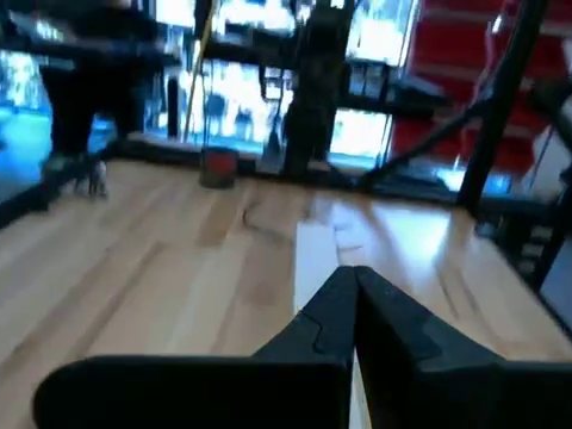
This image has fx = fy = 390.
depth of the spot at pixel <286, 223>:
63 cm.
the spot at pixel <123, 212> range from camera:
60 cm.
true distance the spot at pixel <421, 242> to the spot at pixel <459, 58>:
276 cm.
